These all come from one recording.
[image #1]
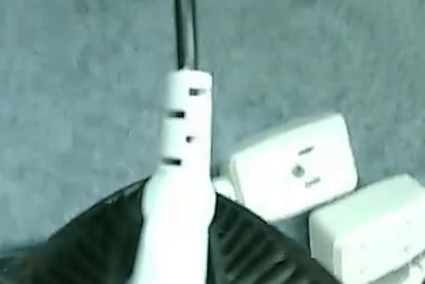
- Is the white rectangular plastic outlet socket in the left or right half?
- Right.
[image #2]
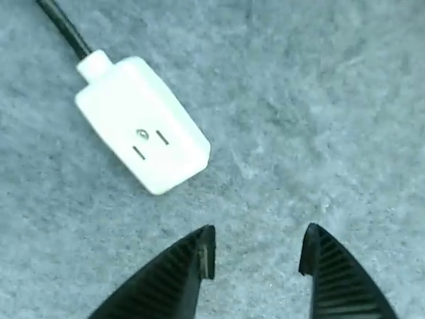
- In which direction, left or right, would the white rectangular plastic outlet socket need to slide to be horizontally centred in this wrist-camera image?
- Right.
